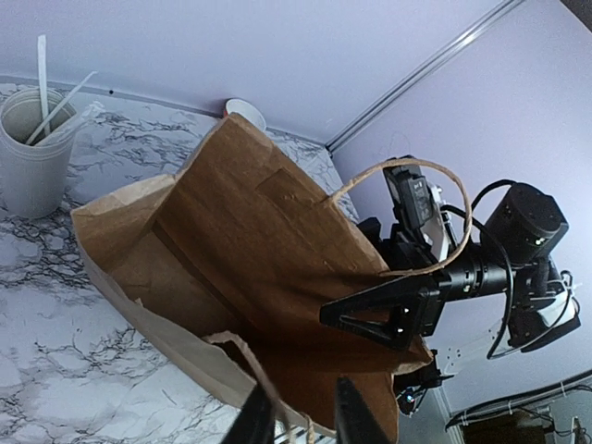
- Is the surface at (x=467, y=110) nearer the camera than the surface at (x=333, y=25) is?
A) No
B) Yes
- A
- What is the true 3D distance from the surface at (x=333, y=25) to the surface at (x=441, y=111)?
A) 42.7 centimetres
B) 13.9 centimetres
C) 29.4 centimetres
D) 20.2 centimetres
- A
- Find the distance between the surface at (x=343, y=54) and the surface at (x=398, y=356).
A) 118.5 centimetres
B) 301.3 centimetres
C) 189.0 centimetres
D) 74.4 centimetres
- D
